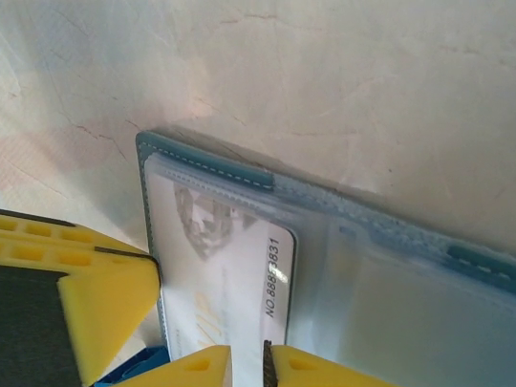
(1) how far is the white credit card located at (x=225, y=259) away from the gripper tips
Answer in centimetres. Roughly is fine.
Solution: 3
